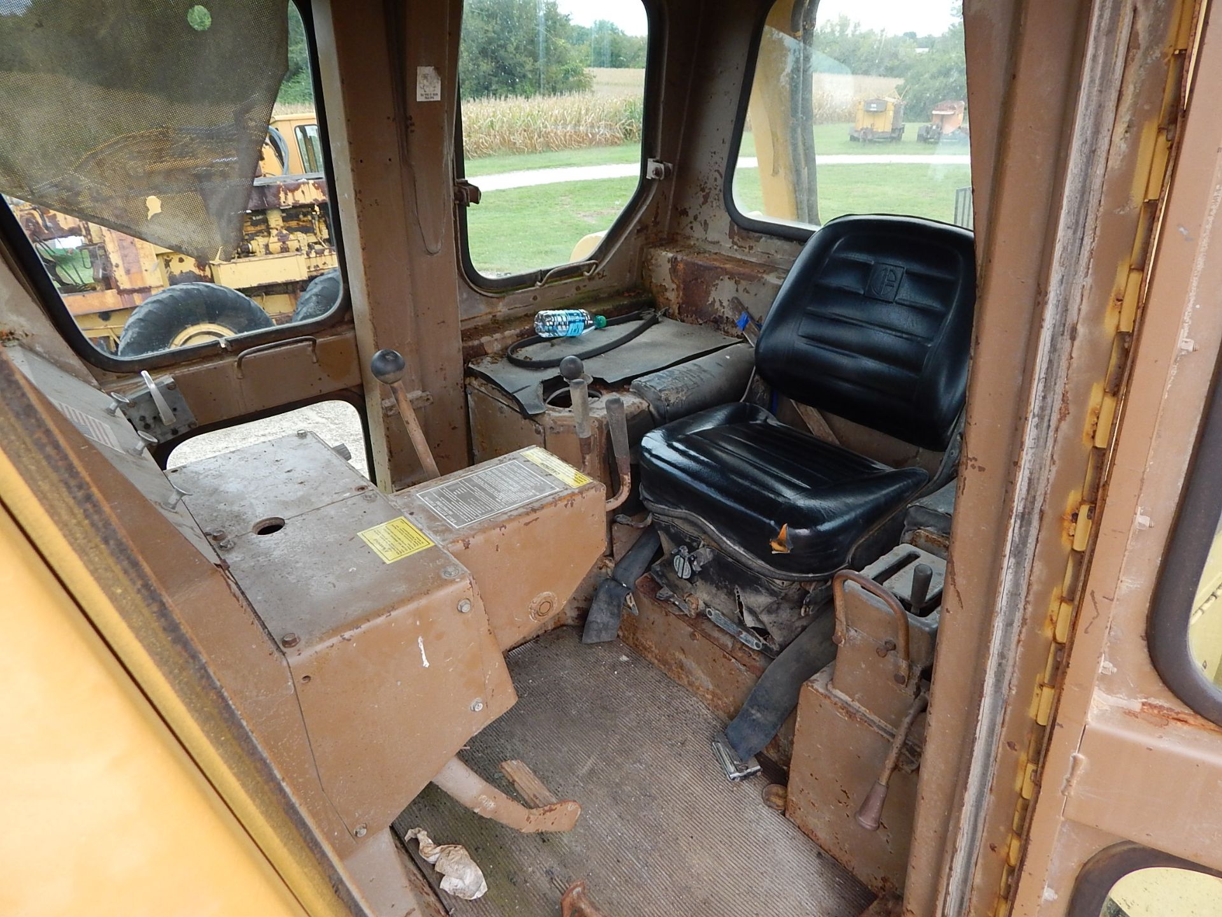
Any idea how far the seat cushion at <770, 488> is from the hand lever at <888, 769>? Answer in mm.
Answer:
About 576 mm.
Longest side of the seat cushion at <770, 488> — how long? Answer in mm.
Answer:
It's 522 mm long.
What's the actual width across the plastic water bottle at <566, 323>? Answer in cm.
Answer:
Maybe 7.3 cm.
